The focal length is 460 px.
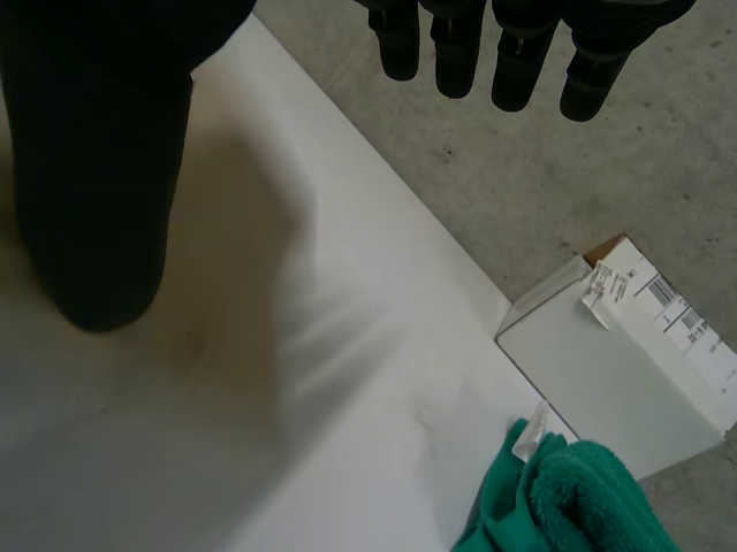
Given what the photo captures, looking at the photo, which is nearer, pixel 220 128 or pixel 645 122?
pixel 220 128

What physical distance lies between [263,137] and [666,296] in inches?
17.27

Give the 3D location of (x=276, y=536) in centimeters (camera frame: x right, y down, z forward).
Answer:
(-3.6, 10.9, 18.6)

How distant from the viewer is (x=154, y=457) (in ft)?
0.566

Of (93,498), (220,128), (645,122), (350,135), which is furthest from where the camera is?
(350,135)

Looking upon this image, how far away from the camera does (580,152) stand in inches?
22.61

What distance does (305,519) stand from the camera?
0.654 feet

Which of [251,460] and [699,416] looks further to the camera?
[699,416]

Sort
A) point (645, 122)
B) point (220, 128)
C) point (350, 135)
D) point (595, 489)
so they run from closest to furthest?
1. point (595, 489)
2. point (220, 128)
3. point (645, 122)
4. point (350, 135)

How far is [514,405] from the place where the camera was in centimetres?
42.3

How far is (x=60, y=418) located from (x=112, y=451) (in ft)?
0.070

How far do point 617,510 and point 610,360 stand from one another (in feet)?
0.818

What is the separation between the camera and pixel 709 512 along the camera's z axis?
0.607 meters

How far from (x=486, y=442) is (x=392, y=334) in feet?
0.358

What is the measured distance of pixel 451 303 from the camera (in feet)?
1.598

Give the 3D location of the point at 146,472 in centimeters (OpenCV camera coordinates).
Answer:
(-8.1, 7.4, 16.7)

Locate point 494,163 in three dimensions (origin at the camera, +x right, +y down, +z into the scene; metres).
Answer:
(0.178, -0.149, 0.621)

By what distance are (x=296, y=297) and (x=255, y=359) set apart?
0.225 ft

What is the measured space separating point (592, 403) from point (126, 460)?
45.0 centimetres

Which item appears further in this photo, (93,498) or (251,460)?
(251,460)

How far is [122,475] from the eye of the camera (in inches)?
6.33

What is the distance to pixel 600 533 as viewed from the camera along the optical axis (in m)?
0.232

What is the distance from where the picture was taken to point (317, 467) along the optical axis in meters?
0.222
